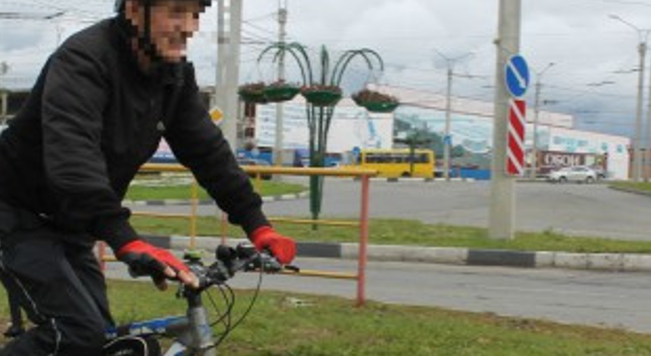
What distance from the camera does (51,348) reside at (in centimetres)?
321

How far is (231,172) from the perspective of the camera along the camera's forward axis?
3.58 meters

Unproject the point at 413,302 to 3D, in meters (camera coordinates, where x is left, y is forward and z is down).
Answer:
(-0.82, 10.54, 1.17)

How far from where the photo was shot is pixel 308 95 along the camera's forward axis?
22.8m

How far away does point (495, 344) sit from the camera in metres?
6.98

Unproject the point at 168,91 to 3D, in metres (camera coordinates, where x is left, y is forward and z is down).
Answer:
(0.47, 3.46, -0.26)

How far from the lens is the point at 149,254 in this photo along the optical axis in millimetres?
2913

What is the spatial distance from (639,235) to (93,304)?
76.5 feet

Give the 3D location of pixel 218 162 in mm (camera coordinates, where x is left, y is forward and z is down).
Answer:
(337, 3589, -48)

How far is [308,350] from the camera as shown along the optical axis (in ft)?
22.1

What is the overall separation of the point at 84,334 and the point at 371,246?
14.3 metres

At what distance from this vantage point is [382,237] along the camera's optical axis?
59.0 ft

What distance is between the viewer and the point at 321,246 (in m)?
12.8

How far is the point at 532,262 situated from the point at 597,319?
6428mm

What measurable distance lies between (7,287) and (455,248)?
13.8 meters

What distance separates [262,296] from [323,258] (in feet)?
10.2

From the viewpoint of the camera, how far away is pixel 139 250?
115 inches

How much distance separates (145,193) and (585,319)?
496cm
